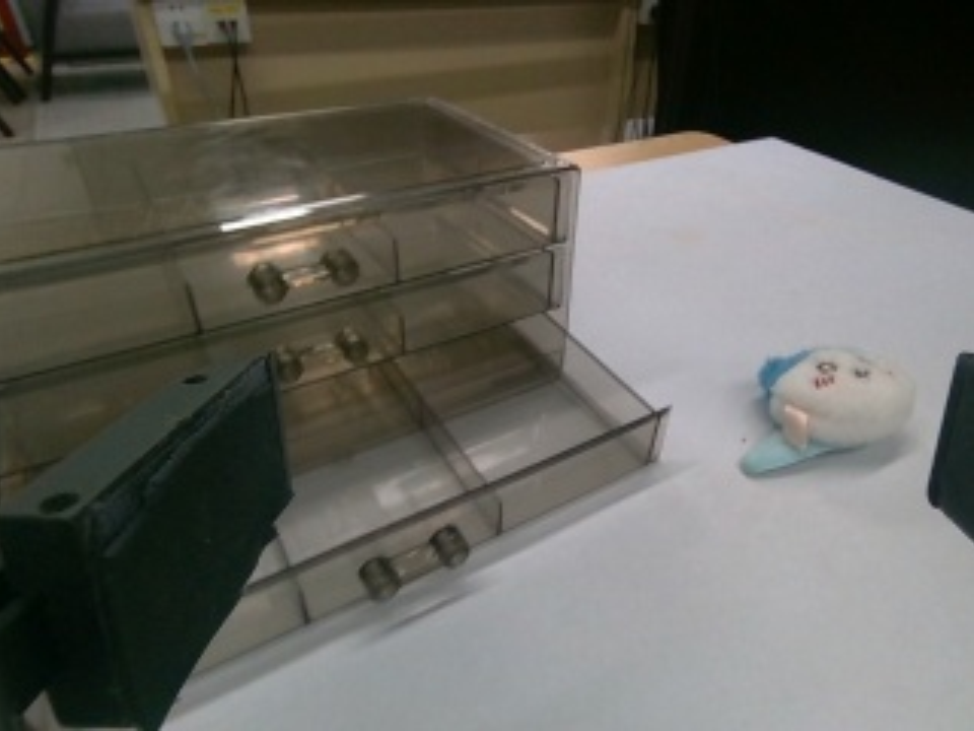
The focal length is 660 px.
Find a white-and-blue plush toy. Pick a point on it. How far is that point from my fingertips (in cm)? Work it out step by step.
Where the fingertips would meet: pixel (598, 403), depth ≈ 11.2 cm
White-and-blue plush toy: pixel (841, 394), depth ≈ 26.9 cm
Forward = object depth - fingertip depth = 26.9 - 11.2 = 15.7 cm
Right of the fingertips ≈ 11.4 cm
Down from the fingertips ≈ 0.6 cm
Total distance = √(forward² + right² + down²) = √(15.7² + 11.4² + 0.6²) = 19.4 cm
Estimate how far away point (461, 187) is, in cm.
24.9
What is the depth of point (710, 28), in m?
1.37
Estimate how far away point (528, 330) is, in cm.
31.3
